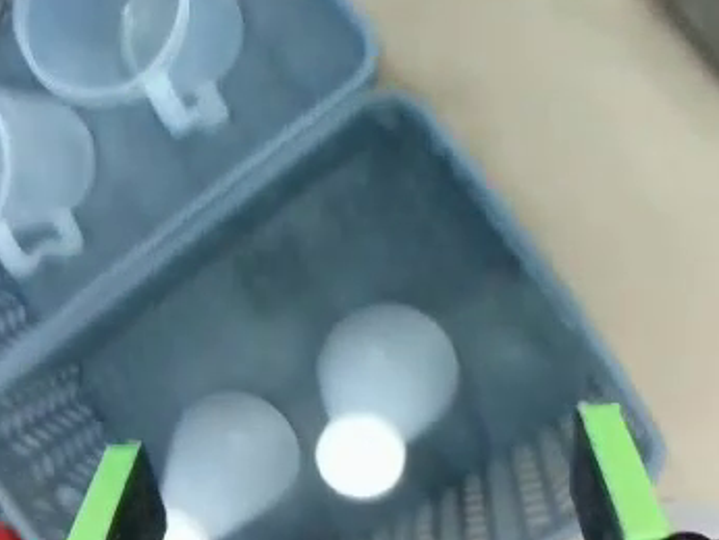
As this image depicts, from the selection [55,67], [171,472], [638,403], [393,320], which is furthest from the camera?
[393,320]

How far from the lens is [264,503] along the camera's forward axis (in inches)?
16.82

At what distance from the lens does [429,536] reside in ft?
1.38

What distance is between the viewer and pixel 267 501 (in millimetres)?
427

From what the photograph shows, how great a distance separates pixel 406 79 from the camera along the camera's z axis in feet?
1.44

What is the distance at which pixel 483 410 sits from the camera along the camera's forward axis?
45.4 cm

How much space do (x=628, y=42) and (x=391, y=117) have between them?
0.17 meters

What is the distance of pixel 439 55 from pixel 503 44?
1.54 inches

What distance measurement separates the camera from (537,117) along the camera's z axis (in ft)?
1.42

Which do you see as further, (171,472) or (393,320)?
(393,320)

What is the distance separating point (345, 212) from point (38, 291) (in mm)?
214

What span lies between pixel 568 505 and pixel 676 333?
15.2 centimetres

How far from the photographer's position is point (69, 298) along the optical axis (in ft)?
1.55

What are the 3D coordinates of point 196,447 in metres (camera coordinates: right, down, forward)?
(-0.091, 0.102, 0.415)

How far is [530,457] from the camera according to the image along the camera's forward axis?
42.7 cm

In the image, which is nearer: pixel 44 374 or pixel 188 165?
pixel 44 374

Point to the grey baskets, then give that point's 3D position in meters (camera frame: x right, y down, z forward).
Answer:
[454,235], at (0.056, -0.020, 0.443)

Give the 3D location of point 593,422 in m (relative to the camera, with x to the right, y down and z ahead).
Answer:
(0.042, 0.028, 0.130)
